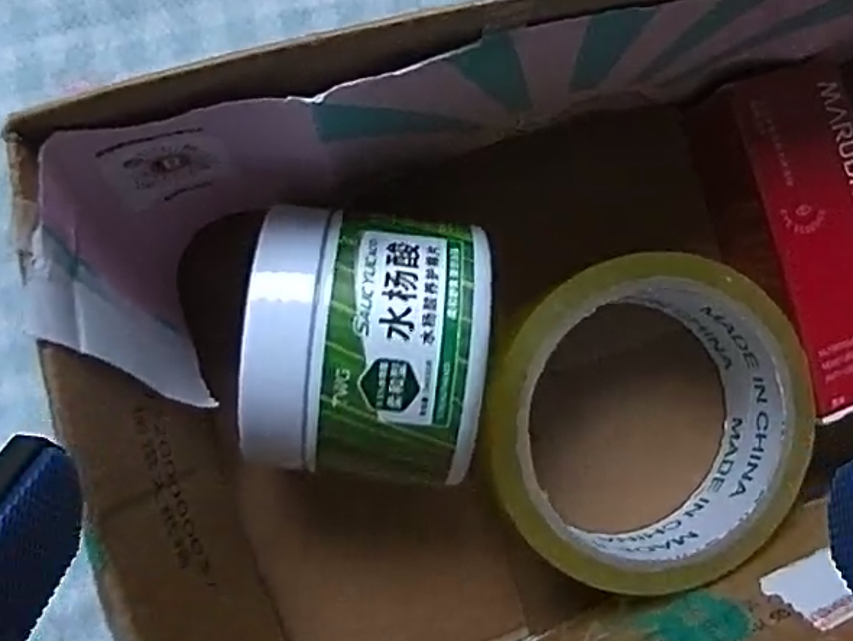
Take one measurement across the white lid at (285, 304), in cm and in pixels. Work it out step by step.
Physical size ~ 6.3 cm
Edge pixels: (268, 464), (296, 207)
Size in pixels = sqrt((296 - 268)**2 + (464 - 207)**2) = 259 px
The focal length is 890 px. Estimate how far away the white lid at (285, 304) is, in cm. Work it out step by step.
Distance = focal length * physical size / size in pixels = 890 * 6.3 / 259 = 21.6 cm
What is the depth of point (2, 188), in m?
0.263
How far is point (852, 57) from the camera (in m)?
0.285
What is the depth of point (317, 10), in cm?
28.4
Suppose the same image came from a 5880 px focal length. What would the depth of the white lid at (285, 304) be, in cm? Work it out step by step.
Distance = focal length * physical size / size in pixels = 5880 * 6.3 / 259 = 143.0 cm
